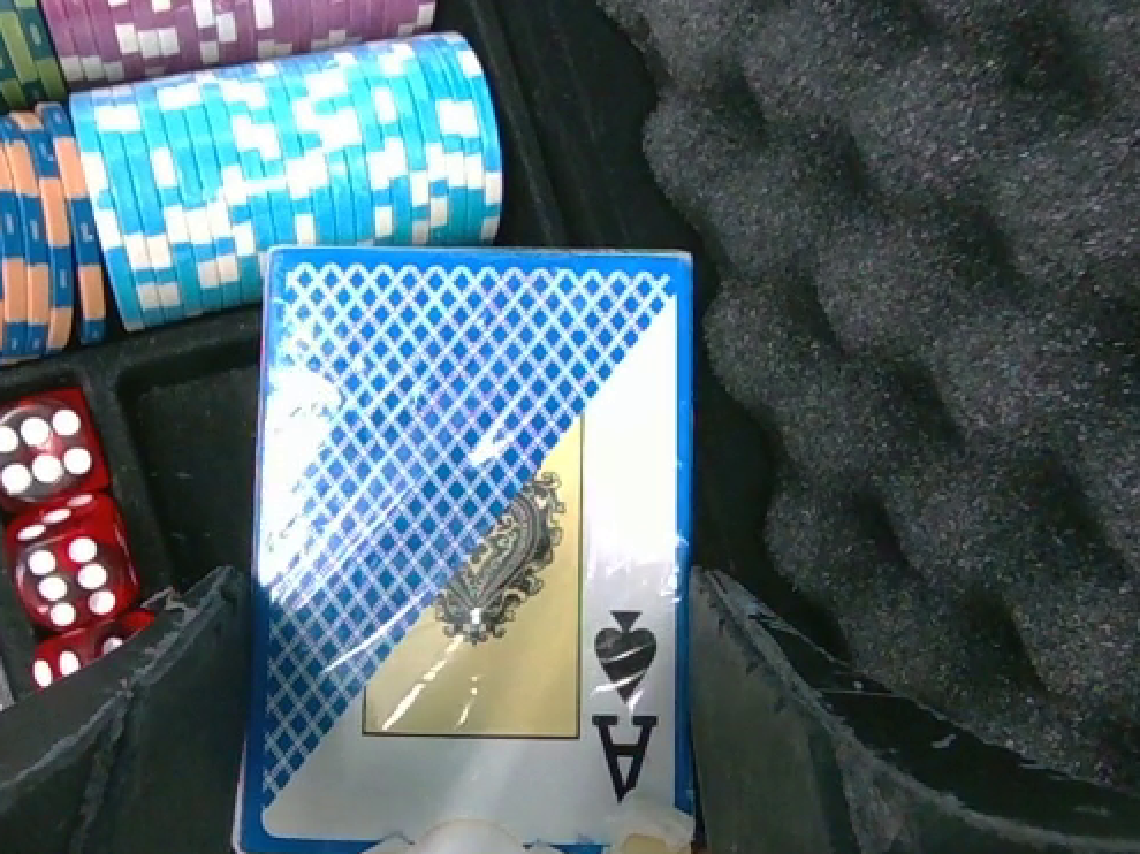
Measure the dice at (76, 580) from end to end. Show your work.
Actual size ≈ 2.0 cm
Edge pixels: (55, 505), (89, 625)
Size in pixels = √((89 - 55)² + (625 - 505)²) = 125 px
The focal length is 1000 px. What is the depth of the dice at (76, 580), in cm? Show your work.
Distance from the camera = focal length × actual size / size in pixels = 1000 × 2.0 / 125 = 16.0 cm
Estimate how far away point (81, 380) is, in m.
0.167
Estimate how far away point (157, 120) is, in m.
0.155
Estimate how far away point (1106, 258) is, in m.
0.112
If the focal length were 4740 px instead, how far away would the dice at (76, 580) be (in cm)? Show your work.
Distance from the camera = focal length × actual size / size in pixels = 4740 × 2.0 / 125 = 75.8 cm
